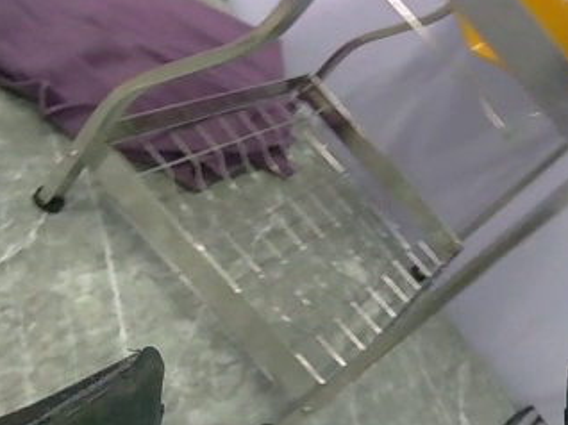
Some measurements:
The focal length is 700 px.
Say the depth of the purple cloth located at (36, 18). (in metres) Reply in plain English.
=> Along the camera's viewing axis, the purple cloth located at (36, 18) is 0.676 m out.
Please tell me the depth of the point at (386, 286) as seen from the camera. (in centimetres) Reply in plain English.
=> In this image, the depth of the point at (386, 286) is roughly 81.4 cm.
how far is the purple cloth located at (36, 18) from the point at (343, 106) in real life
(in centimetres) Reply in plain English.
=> The estimated distance from the purple cloth located at (36, 18) to the point at (343, 106) is 40.2 cm.
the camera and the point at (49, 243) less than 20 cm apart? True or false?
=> false
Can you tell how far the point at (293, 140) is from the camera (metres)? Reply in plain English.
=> The camera sees the point at (293, 140) at a depth of 0.854 m.
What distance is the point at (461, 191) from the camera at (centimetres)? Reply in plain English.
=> The point at (461, 191) sits 85.9 cm from the camera.
